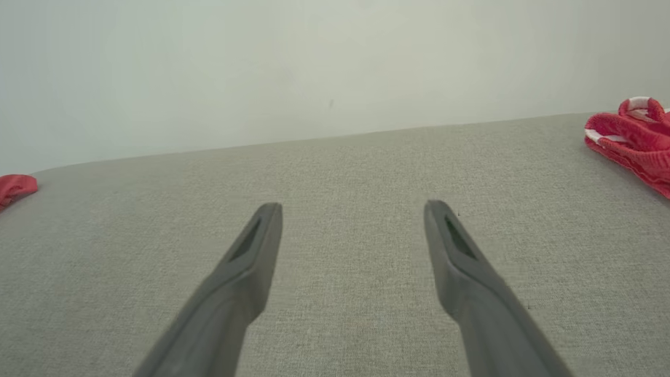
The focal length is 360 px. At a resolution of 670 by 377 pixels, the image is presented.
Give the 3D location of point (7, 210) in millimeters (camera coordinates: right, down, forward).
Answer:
(-431, 29, 486)

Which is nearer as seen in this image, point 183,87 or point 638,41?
point 638,41

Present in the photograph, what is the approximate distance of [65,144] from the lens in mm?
794

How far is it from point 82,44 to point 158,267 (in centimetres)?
57.6

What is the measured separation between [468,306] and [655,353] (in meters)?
0.191

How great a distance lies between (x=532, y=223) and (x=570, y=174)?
89 millimetres

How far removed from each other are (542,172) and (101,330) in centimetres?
39.5

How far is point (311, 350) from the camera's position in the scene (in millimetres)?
221

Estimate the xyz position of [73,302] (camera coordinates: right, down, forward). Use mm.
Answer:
(-213, 93, 298)

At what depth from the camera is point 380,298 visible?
24.1 cm

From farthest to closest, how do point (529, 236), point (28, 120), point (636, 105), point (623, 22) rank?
point (28, 120) > point (623, 22) > point (636, 105) > point (529, 236)

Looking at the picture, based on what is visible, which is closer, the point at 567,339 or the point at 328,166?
the point at 567,339

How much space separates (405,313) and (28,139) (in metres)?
0.932

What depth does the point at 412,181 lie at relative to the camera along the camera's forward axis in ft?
1.154

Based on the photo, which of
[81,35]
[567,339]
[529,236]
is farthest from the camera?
[81,35]

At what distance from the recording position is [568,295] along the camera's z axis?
0.701 feet

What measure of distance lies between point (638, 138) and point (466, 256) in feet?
1.039

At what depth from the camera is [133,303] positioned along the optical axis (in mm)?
282

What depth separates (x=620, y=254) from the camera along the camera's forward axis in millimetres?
231

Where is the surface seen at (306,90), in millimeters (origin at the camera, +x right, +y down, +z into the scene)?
(-51, -174, 645)

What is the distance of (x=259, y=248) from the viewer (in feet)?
0.302

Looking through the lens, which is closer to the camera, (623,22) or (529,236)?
(529,236)

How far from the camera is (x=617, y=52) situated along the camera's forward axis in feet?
1.710
